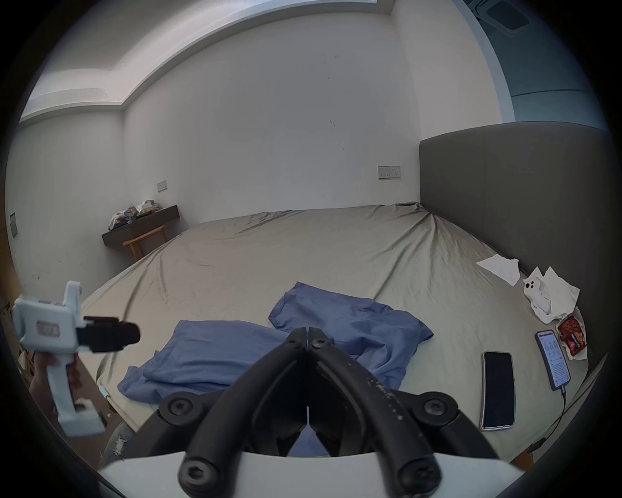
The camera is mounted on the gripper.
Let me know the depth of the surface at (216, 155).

131.8 cm

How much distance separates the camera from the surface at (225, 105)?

112.3 cm

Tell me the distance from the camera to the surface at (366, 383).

5.5 cm

